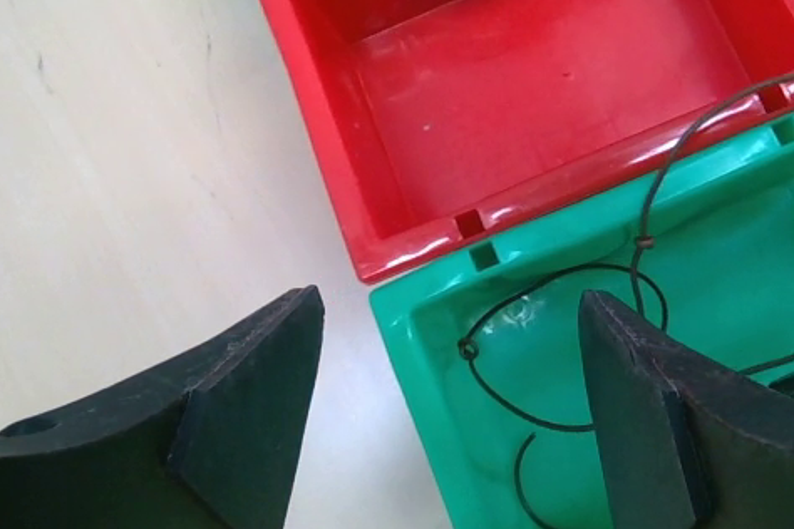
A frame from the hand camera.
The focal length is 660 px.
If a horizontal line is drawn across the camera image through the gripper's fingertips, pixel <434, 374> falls below it.
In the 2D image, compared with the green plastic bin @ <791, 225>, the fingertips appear lower.
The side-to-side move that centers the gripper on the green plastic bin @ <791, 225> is 12.5 centimeters right.
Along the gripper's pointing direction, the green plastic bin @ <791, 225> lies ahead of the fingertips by 7.3 centimeters.
